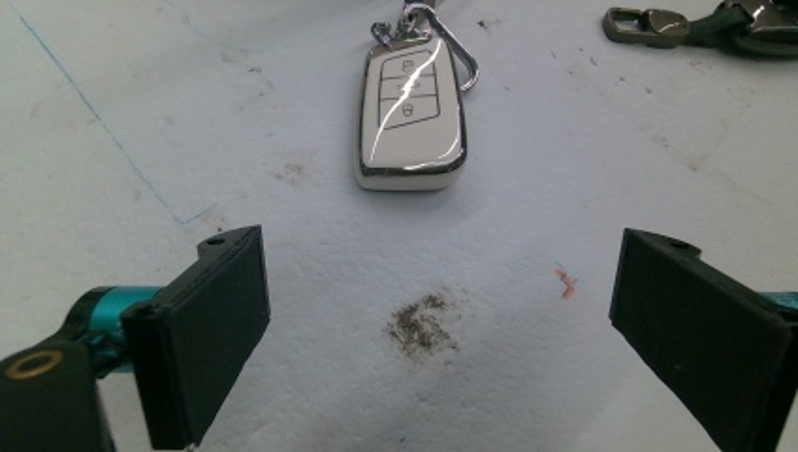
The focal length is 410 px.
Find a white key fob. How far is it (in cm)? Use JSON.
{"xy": [411, 153], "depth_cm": 14.5}
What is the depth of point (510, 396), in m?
0.129
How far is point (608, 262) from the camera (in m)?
0.155
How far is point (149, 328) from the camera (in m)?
0.061
